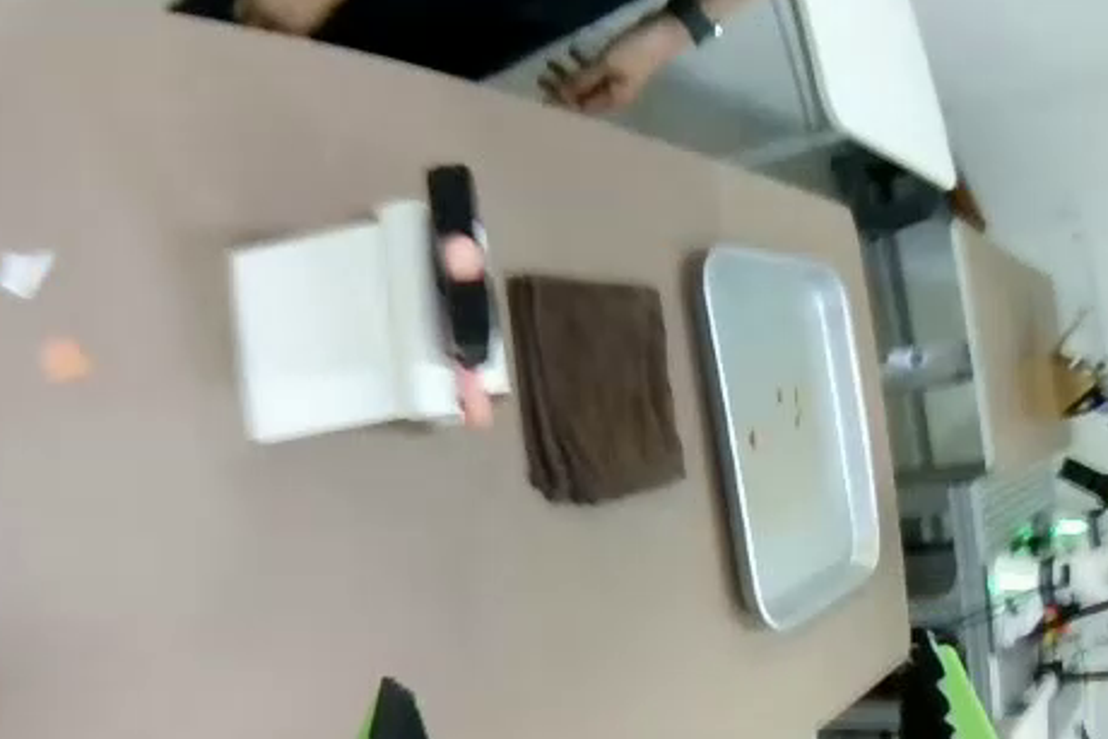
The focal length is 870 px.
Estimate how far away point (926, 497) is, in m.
2.154
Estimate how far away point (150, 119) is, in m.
0.382
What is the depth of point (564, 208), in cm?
64.3
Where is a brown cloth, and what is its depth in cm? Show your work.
Position in the image: (588, 343)
Edges: (580, 282), (610, 499)
Size in pixels = sqrt((610 - 580)**2 + (499 - 282)**2) = 219 px
Real size ~ 16.3 cm
Depth = focal length * real size / size in pixels = 870 * 16.3 / 219 = 64.8 cm
